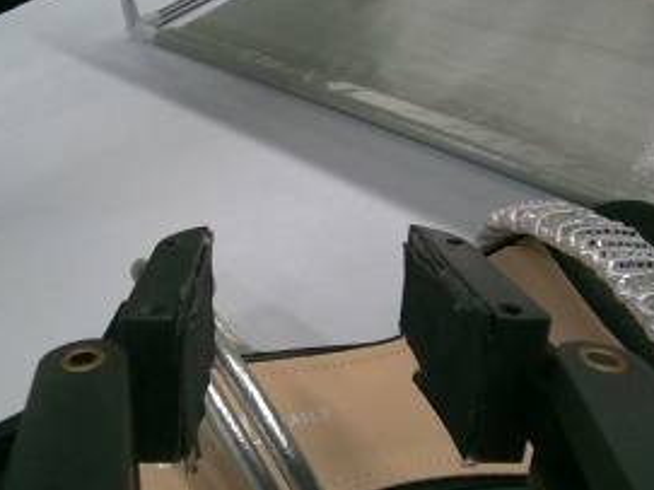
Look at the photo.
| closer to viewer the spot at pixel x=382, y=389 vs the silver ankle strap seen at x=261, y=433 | the silver ankle strap seen at x=261, y=433 |
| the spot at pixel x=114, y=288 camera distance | 22.7cm |
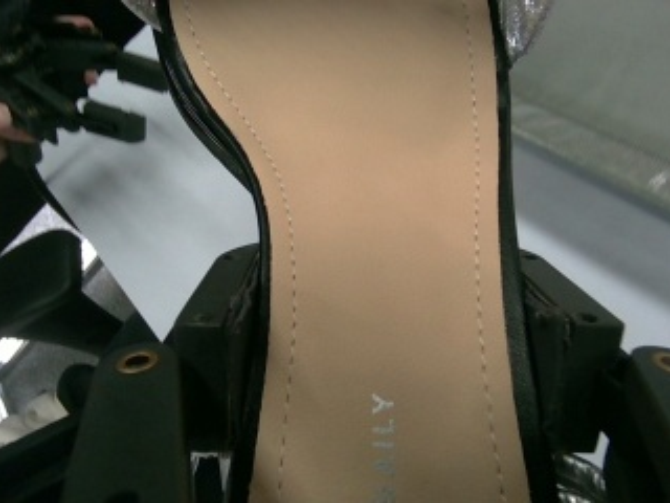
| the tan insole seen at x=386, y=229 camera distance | 7.7cm |
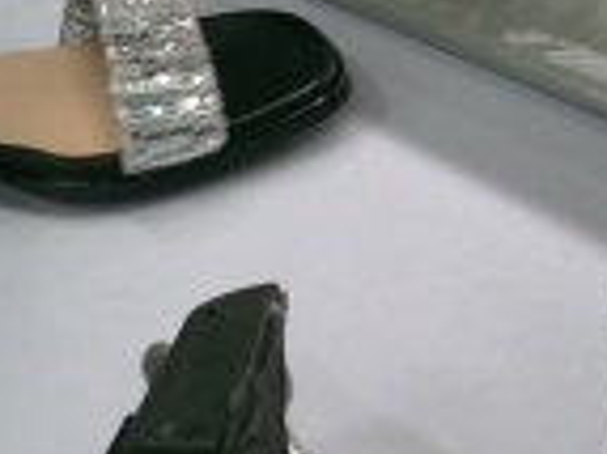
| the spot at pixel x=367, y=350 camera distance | 23.7cm |
